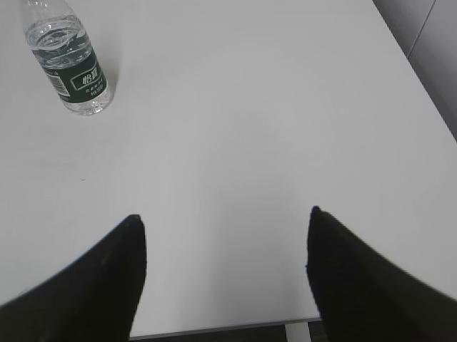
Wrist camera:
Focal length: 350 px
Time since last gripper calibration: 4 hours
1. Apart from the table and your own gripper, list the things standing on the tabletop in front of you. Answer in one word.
Bottle
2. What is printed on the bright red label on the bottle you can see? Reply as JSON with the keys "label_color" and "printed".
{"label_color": "dark green, not red", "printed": "white characters"}
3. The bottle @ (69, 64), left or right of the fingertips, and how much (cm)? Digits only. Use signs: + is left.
+16.4
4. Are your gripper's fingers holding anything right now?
No, they're empty.
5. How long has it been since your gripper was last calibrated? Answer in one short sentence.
It has been 4 hours.
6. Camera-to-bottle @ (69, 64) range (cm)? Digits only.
38.1
